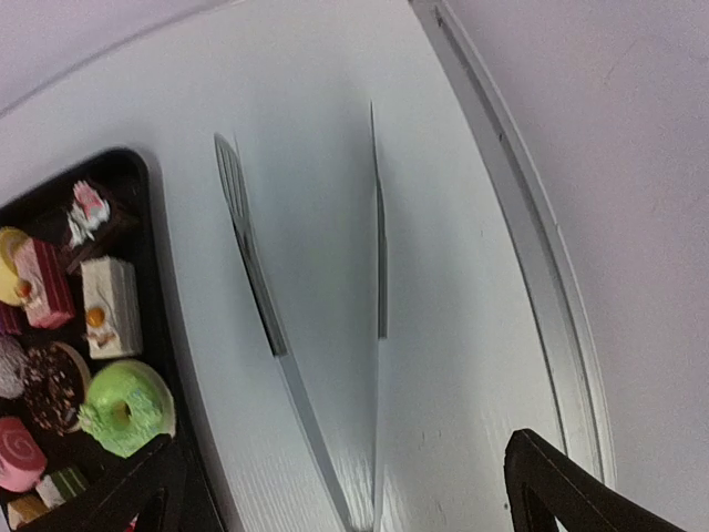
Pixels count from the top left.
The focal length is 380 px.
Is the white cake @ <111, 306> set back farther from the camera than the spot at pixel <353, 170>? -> no
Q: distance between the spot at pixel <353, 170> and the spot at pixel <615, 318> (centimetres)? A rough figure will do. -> 21 centimetres
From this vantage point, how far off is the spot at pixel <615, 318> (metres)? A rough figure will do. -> 0.21 metres
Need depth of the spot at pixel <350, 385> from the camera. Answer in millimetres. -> 232 millimetres
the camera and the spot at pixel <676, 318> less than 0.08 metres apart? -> no
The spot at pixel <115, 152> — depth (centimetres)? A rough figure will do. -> 25 centimetres
